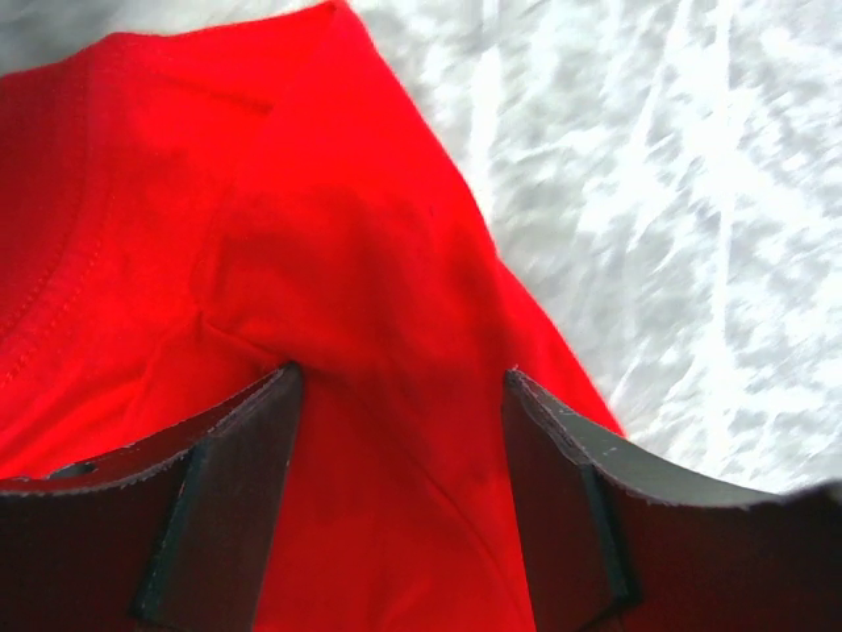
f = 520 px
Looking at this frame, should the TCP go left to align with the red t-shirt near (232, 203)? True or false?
True.
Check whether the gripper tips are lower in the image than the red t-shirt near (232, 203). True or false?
True.
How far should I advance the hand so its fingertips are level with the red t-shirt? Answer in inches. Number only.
1.3
